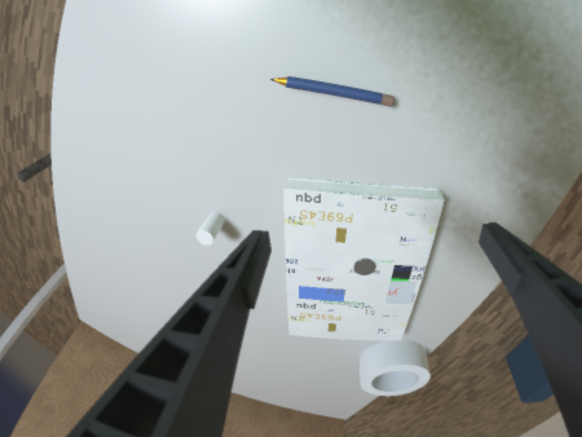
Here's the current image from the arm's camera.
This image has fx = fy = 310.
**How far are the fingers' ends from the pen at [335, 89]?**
That's about 195mm.

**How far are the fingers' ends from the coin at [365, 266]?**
That's about 245mm.

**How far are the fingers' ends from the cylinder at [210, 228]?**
That's about 261mm.

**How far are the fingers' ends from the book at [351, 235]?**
That's about 220mm.

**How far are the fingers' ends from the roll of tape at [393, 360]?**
That's about 392mm.

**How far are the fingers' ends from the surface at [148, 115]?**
That's about 306mm.

